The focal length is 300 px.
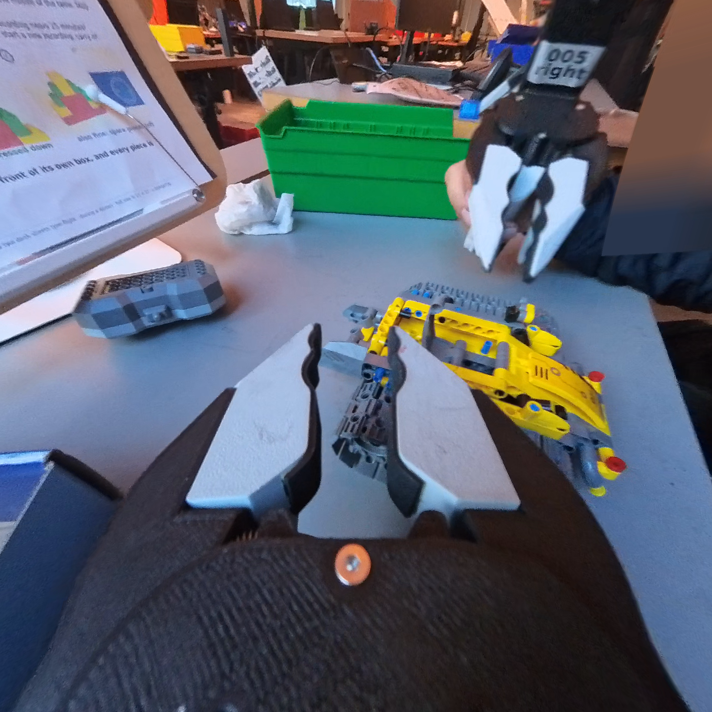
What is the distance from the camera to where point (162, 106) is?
27.7 cm

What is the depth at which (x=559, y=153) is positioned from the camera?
218 millimetres

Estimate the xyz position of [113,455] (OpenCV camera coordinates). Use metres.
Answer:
(-0.151, 0.062, 0.186)

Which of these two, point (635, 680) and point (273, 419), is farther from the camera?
point (273, 419)

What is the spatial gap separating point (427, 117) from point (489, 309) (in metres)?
0.473

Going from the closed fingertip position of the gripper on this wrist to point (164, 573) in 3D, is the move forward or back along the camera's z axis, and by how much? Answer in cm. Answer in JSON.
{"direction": "back", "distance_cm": 10.0}

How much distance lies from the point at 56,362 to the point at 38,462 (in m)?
0.158

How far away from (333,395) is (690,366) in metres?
0.876

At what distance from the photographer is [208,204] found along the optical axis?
1.023 feet

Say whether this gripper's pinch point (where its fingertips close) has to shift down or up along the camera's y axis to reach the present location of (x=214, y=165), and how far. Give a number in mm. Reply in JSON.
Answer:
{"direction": "up", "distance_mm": 188}

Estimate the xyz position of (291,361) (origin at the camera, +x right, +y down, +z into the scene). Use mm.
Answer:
(-23, 2, 105)

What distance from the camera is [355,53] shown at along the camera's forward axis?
34.82 inches

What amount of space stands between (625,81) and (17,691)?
2.149m

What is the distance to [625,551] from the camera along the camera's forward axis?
0.162 metres

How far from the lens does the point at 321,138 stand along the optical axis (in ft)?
1.211

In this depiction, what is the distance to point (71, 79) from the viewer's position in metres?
0.220

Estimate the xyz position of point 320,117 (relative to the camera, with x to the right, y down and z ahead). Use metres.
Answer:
(-0.061, -0.409, 0.512)

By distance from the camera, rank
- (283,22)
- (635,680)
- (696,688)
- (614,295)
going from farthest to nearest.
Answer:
(283,22), (614,295), (696,688), (635,680)

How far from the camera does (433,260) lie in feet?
1.198

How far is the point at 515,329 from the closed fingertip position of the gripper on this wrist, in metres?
0.111

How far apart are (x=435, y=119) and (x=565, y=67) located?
1.181ft

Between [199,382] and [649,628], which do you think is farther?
[199,382]

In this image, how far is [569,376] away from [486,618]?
171mm

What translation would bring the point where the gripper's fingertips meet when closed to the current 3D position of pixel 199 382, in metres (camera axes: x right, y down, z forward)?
(-0.118, 0.035, 0.074)

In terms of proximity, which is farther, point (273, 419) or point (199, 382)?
point (199, 382)

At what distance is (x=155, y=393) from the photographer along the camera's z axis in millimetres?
218

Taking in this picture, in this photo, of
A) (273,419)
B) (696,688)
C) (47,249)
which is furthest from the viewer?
(47,249)
